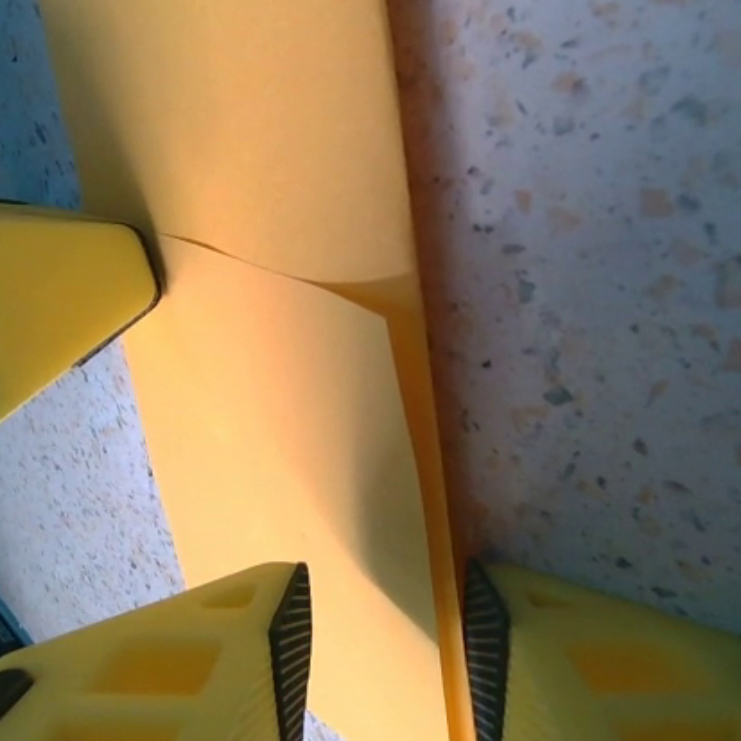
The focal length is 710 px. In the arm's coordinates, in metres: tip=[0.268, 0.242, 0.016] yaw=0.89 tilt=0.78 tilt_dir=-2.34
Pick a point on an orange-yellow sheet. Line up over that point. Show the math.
Orange-yellow sheet: at (217, 24)
Where the gripper would land: (423, 569)
Error right in the image ~ -0.037 m
Error up in the image ~ 0.071 m
Image right, in the arm's axes = (cos(yaw), sin(yaw)) = (cos(0.89), sin(0.89)) = (0.629, 0.777)
Image up, in the arm's axes = (-sin(yaw), cos(yaw)) = (-0.777, 0.629)
Move = error right * image right + error up * image up = -0.037 * (0.629, 0.777) + 0.071 * (-0.777, 0.629) = (-0.078, 0.016) m
Target = tip + move = (0.268, 0.242) + (-0.078, 0.016) = (0.190, 0.258) m
Length of the move = sqrt((-0.078)**2 + 0.016**2) = 0.080 m
Lined up before the move (within 0.02 m)? 0.080 >= 0.02, so no
